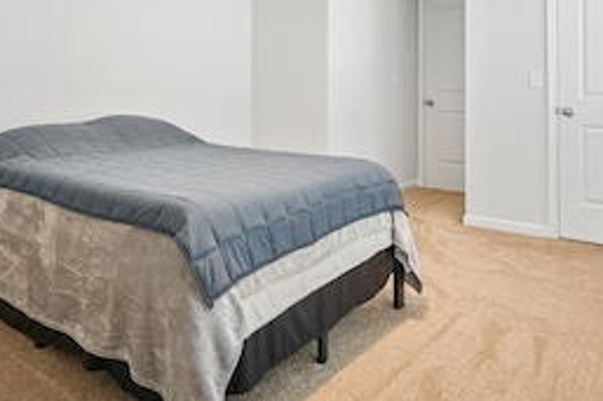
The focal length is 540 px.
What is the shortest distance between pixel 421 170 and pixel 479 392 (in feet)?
13.2

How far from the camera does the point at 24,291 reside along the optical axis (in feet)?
7.89

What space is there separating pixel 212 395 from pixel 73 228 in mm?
841

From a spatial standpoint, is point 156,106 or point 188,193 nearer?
point 188,193

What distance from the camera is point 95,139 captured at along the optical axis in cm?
323

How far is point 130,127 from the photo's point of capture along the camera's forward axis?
3.51m

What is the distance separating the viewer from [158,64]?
160 inches

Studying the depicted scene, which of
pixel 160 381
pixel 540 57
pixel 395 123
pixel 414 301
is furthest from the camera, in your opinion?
pixel 395 123

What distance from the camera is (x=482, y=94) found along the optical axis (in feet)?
14.0

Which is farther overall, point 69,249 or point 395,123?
point 395,123

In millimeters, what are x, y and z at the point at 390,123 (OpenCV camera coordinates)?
(851, -829, 5463)

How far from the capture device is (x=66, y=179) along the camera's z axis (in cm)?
223

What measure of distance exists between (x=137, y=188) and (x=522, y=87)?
316 cm

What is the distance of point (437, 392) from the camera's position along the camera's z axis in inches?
87.2

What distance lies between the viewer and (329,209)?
233 centimetres

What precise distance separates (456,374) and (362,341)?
41 cm

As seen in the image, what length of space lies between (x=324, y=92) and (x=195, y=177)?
2.40m

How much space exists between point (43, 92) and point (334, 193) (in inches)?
84.9

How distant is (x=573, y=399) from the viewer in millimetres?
2218

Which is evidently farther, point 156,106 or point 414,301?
point 156,106

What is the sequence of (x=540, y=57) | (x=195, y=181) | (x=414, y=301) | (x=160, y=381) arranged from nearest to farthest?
1. (x=160, y=381)
2. (x=195, y=181)
3. (x=414, y=301)
4. (x=540, y=57)

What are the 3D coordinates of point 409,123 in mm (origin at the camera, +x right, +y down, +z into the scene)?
(1103, -884, 5834)

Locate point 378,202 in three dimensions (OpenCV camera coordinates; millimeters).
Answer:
(345, -27, 2673)
